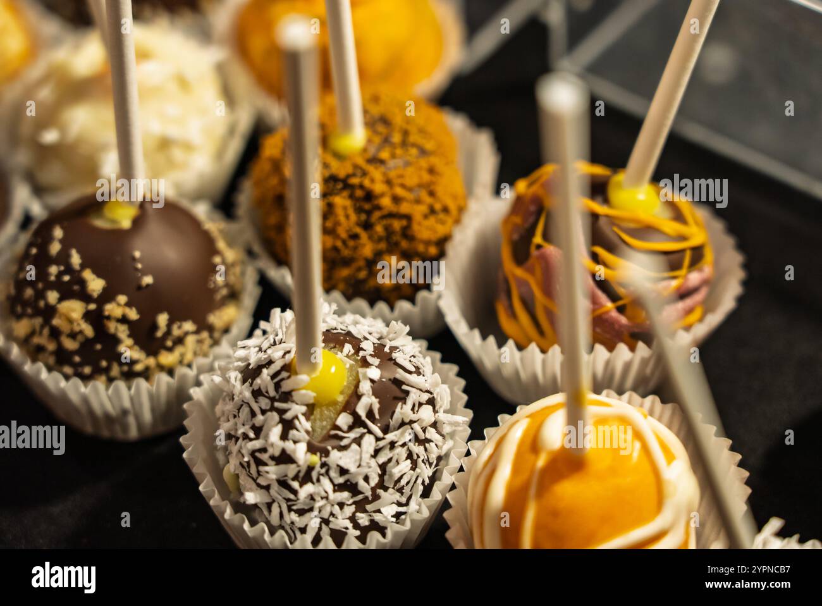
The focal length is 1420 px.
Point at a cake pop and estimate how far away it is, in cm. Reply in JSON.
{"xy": [331, 386], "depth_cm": 24.5}
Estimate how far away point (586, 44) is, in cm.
35.5
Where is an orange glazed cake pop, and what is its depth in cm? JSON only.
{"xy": [583, 484], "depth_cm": 23.6}
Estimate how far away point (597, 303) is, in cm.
27.5
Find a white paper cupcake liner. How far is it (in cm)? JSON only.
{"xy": [545, 366], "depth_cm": 28.2}
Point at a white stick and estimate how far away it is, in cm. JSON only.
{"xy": [570, 227], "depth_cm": 20.2}
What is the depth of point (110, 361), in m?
0.28
